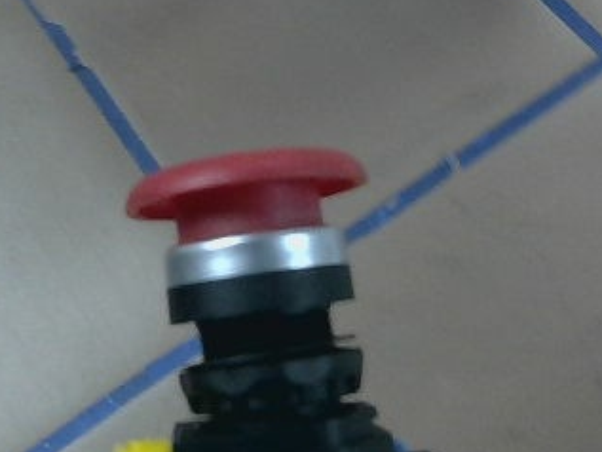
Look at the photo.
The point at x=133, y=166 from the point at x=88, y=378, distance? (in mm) 118 millimetres
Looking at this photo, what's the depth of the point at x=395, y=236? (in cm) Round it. 47 centimetres
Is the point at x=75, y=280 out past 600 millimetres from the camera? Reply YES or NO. NO
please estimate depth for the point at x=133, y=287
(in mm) 464 millimetres
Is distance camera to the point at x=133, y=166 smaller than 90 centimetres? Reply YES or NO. YES
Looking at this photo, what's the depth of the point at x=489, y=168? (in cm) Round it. 48 centimetres
